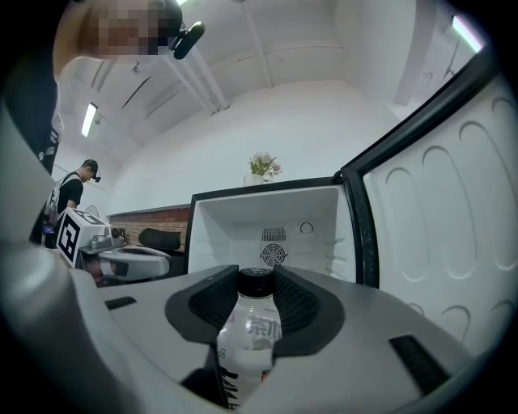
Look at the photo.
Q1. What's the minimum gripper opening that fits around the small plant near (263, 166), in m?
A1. 0.133 metres.

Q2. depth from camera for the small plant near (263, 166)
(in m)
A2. 0.547 metres.

